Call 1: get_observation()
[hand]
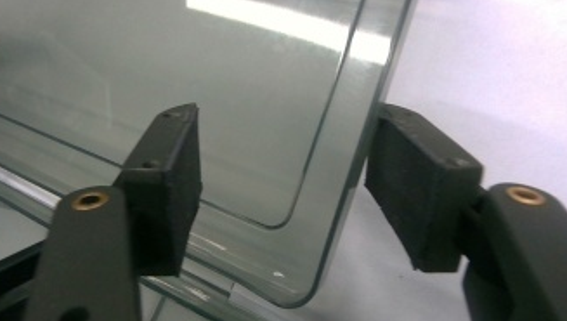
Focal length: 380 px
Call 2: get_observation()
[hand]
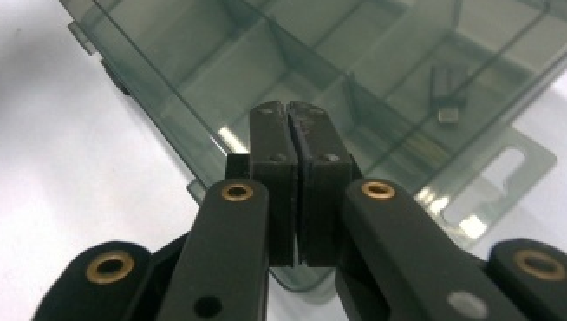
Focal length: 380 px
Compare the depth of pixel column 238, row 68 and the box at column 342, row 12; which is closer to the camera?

pixel column 238, row 68

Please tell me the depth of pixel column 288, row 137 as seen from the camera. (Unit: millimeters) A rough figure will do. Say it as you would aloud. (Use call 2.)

ninety-six millimetres

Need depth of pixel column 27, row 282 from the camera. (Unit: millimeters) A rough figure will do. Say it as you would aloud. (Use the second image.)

two hundred one millimetres

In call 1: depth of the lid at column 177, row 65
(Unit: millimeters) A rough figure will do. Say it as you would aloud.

one hundred sixty-one millimetres

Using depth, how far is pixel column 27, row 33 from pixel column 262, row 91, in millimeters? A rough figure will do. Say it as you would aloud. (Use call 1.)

one hundred forty-seven millimetres

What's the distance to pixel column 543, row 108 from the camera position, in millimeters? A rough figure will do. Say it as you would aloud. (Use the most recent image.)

one hundred fifty-eight millimetres

